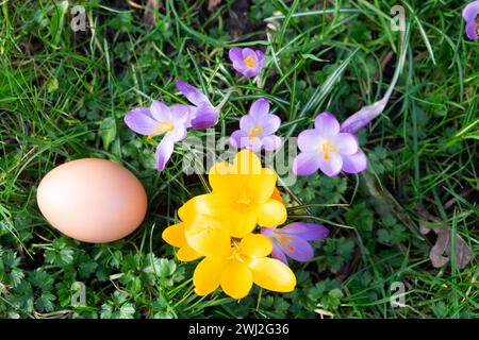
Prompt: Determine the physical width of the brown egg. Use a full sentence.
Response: The real width of the brown egg is roughly 0.043 m.

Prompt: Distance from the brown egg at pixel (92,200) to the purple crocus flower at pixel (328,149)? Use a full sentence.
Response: As the crow flies, the purple crocus flower at pixel (328,149) to the brown egg at pixel (92,200) is 0.124 m.

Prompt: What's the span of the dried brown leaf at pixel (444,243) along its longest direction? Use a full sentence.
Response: From one end to the other, the dried brown leaf at pixel (444,243) is roughly 0.043 m.

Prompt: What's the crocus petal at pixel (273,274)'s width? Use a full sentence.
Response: To fit around the crocus petal at pixel (273,274), the fingers should spread 0.015 m.

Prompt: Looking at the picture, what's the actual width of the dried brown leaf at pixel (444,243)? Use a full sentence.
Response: Side to side, the width of the dried brown leaf at pixel (444,243) is about 0.021 m.

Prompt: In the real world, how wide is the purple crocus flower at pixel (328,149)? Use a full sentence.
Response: Side to side, the width of the purple crocus flower at pixel (328,149) is about 0.035 m.

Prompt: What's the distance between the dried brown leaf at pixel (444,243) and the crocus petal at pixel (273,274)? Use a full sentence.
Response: The distance of the dried brown leaf at pixel (444,243) from the crocus petal at pixel (273,274) is about 0.121 m.

